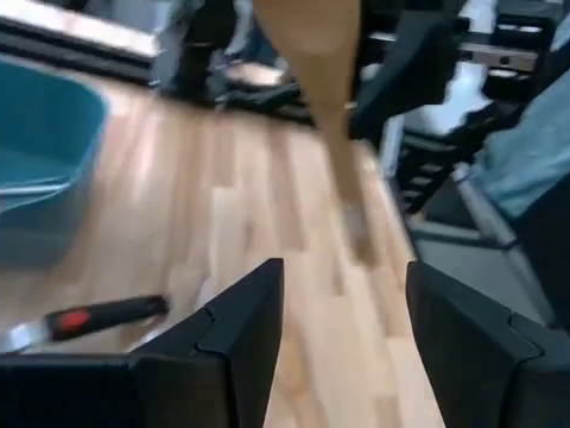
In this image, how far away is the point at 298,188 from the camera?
24.26 inches

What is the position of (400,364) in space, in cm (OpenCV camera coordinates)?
(14.3, 18.6, 46.3)

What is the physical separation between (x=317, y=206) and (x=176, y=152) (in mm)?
226

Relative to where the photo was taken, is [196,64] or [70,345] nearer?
[70,345]

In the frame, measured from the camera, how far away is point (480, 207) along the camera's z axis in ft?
7.351

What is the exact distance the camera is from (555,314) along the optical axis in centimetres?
176.6

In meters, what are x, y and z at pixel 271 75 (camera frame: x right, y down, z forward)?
(-0.027, -0.288, 0.804)

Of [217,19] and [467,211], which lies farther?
[467,211]

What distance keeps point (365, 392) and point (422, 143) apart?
1.860 ft

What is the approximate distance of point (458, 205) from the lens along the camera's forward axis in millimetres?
2193

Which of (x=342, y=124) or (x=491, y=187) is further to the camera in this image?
(x=491, y=187)

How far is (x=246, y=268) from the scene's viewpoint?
0.485 m

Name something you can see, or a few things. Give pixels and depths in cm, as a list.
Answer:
- spatula (316, 60): 17.8 cm

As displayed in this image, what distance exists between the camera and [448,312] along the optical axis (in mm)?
78

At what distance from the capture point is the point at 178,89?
0.659 m

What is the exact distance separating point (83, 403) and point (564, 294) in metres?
2.191

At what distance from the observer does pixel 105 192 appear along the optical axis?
49.2cm

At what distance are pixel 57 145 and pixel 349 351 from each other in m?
0.426
